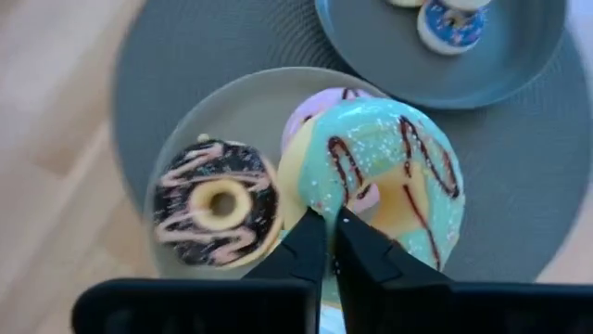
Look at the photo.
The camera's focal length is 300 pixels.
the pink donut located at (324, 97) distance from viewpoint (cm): 20.5
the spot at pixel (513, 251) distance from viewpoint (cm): 21.8
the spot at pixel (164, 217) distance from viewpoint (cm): 18.6
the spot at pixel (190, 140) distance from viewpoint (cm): 20.7
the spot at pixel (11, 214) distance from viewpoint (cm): 20.9
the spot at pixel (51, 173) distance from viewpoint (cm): 21.5
